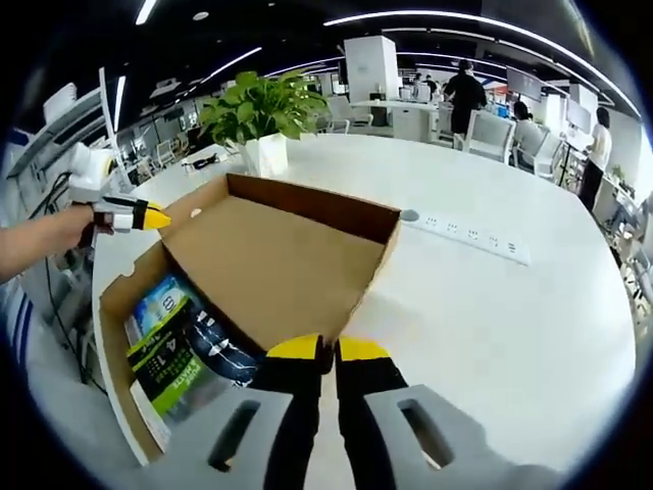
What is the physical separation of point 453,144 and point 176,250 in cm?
238.6

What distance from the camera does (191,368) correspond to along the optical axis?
14.1 centimetres

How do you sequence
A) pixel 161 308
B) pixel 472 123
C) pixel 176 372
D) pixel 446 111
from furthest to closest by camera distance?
pixel 446 111 → pixel 472 123 → pixel 161 308 → pixel 176 372

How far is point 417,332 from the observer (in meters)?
0.212

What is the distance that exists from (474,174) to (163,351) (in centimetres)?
77.8

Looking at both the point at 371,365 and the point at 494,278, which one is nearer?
the point at 371,365

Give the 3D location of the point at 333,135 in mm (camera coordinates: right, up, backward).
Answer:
(28, 523, -965)

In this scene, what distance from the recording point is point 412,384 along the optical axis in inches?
6.59

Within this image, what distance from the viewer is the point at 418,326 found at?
0.218 meters

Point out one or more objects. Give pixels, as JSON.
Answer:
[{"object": "shoe box", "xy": [114, 307]}]

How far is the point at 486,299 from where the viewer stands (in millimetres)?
222

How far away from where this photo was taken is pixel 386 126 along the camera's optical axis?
3769 mm

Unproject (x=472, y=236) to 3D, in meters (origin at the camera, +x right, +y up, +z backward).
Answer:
(0.256, 0.010, -0.317)

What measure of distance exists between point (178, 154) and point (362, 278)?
6155mm

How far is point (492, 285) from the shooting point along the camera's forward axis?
23.6 cm

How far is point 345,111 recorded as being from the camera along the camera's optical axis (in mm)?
2570

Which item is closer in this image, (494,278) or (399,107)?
(494,278)

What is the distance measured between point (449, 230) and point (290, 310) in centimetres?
30.9
